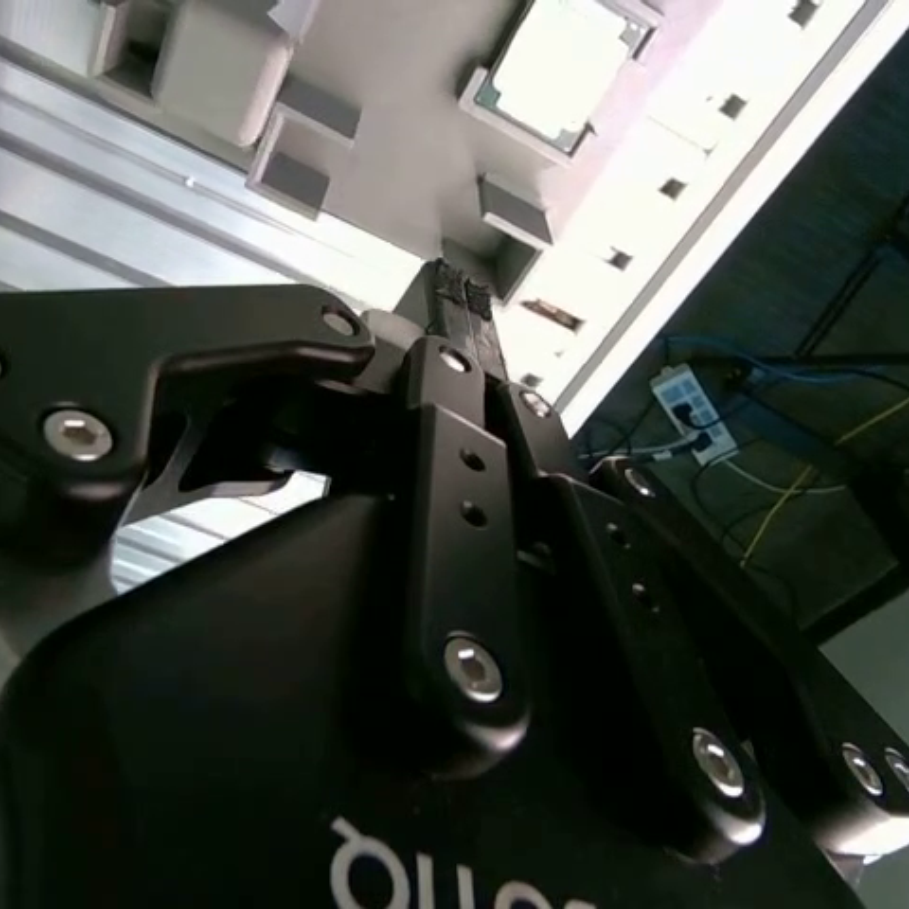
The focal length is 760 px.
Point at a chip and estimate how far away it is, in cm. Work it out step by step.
Location: (567, 67)
Endpoints: (513, 37), (603, 93)
Apparent size = √((603 − 513)² + (93 − 37)²) = 106 px
Actual size ≈ 4.2 cm
Depth = focal length × actual size ÷ apparent size = 760 × 4.2 ÷ 106 = 30.1 cm
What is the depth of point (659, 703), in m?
0.078
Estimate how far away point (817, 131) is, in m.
0.320
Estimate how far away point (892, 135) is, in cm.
107.2
